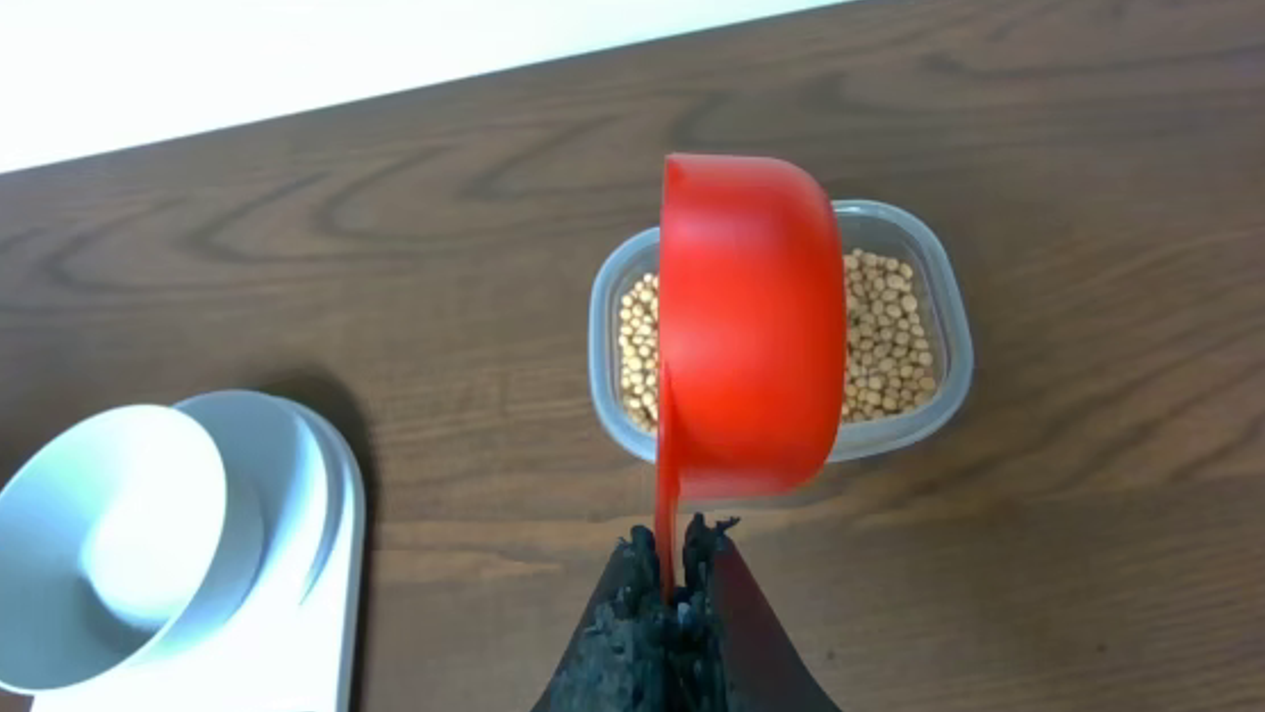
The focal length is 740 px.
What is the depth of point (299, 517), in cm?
34.7
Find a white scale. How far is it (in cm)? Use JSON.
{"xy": [253, 692], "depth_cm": 32.8}
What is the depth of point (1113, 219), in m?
0.398
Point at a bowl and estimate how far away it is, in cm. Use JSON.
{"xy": [110, 565], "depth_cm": 34.8}
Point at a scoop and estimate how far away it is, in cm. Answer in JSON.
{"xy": [754, 305], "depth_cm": 9.7}
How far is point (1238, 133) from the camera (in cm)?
41.2
